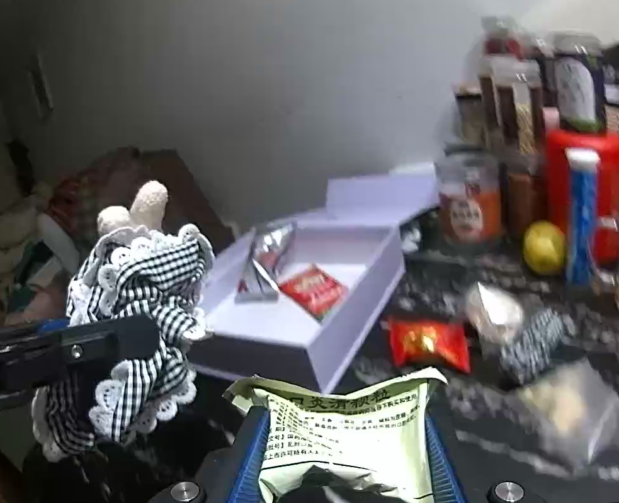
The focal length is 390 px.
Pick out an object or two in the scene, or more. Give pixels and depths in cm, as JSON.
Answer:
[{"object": "red snack packet", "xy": [428, 343], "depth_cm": 30.0}, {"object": "pale green printed sachet", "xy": [348, 438], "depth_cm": 10.9}, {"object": "red canister", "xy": [611, 169], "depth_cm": 31.7}, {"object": "yellow lemon", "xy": [544, 245], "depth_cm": 36.2}]

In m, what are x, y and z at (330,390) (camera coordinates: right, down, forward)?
(0.017, 0.118, 0.315)

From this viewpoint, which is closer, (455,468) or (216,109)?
(455,468)

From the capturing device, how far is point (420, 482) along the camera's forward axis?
0.096 meters

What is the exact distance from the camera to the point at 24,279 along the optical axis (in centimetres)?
150.5

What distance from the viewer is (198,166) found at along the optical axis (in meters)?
1.117

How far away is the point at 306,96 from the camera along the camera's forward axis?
2.611 ft

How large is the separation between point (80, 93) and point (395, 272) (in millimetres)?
1617

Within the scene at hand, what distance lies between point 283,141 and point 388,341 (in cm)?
65.2

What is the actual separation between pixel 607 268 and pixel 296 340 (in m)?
0.348

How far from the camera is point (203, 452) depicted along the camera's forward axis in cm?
28.3

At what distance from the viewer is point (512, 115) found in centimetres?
40.3

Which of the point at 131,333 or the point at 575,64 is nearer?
the point at 131,333

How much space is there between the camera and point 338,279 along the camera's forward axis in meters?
0.483

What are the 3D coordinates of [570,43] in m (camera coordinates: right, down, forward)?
(0.262, -0.236, 0.299)

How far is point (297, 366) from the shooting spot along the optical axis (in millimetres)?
304

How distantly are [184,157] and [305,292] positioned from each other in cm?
85.7

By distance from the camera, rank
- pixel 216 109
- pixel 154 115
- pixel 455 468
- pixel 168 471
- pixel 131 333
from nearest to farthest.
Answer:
pixel 455 468, pixel 131 333, pixel 168 471, pixel 216 109, pixel 154 115
